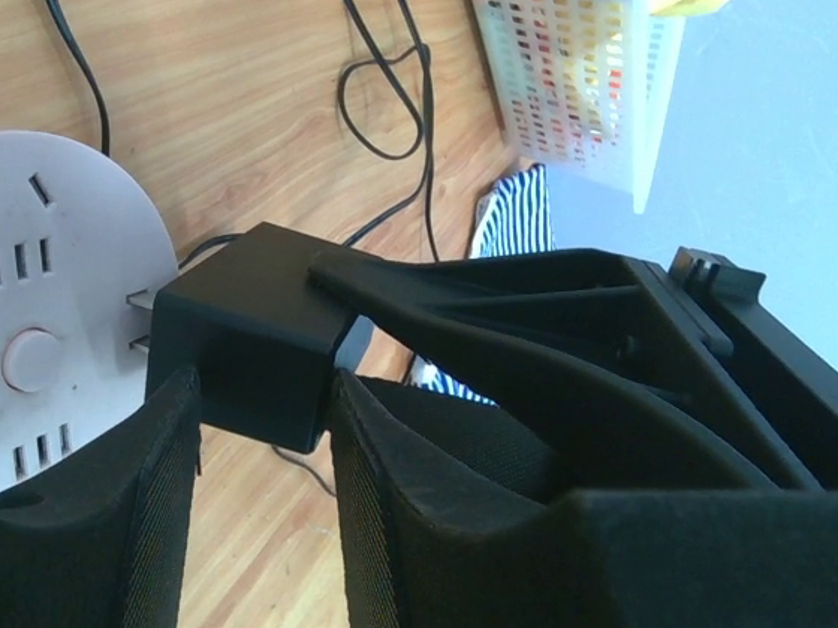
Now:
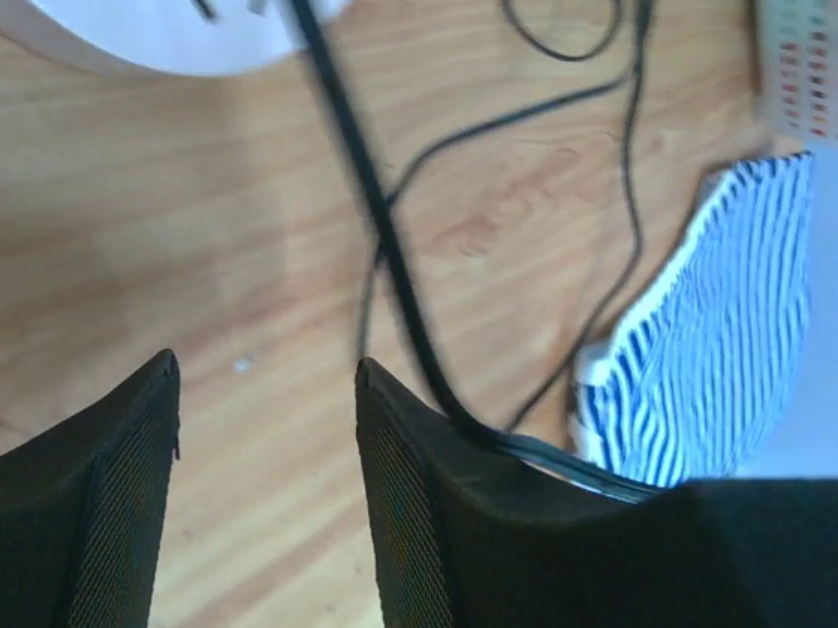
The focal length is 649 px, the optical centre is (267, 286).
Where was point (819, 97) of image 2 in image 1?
[541, 135]
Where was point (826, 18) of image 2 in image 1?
[536, 88]
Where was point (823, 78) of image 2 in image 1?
[541, 124]
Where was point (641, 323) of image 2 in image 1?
hidden
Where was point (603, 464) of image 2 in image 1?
hidden
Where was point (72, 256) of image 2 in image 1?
hidden
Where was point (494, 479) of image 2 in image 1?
on the gripper
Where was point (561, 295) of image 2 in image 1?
hidden
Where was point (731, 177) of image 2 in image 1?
[495, 196]
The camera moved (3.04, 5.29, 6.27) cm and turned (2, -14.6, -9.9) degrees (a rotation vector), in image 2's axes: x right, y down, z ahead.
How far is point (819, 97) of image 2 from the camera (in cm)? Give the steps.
Match in image 1: (541, 135)
Lens distortion: too large to triangulate
Depth: about 34.9 cm
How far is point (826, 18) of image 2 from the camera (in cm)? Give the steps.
Match in image 1: (536, 88)
Lens distortion: too large to triangulate
Depth: about 31.0 cm
